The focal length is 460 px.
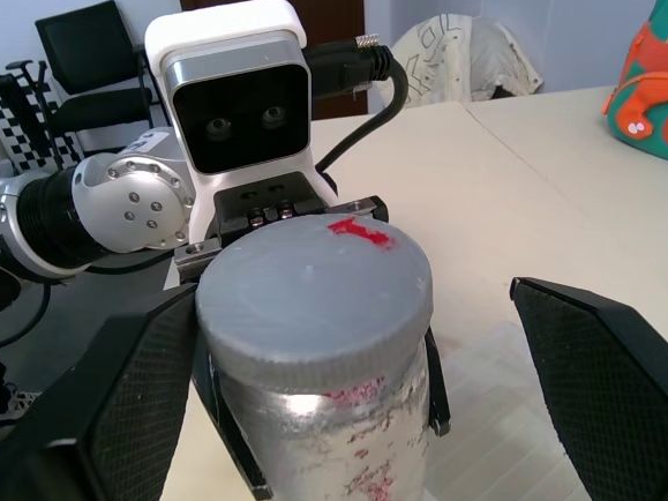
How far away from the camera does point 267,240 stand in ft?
0.346

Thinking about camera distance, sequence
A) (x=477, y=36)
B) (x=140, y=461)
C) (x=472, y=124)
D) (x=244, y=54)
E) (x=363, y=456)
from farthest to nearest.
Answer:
(x=477, y=36) > (x=472, y=124) > (x=244, y=54) > (x=363, y=456) > (x=140, y=461)

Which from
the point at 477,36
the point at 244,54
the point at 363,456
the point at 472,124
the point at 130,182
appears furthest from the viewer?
the point at 477,36

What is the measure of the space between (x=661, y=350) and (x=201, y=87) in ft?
0.410

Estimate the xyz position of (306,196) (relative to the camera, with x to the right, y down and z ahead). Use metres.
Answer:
(-0.010, -0.019, 0.161)

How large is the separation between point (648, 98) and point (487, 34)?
66.0cm

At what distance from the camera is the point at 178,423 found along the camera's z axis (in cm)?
7.9

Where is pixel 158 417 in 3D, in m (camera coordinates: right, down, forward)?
(-0.028, 0.027, 0.072)

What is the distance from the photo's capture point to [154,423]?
0.070 m

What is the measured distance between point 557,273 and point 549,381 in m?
0.336

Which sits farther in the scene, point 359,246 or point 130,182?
point 130,182

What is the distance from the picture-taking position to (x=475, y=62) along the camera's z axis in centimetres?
107.8

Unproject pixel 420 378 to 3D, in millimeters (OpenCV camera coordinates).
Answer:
(19, 27, 97)

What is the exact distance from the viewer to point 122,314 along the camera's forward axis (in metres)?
0.074

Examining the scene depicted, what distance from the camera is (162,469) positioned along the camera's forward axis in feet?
0.241

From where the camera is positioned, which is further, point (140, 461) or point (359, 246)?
point (359, 246)

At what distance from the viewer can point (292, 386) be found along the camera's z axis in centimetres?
7.9

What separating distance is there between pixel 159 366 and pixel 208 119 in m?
0.091

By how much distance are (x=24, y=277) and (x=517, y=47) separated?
3.549ft

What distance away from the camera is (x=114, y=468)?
60mm

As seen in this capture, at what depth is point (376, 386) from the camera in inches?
3.32

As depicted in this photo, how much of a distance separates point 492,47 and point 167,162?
3.363 feet

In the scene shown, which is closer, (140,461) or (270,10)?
(140,461)
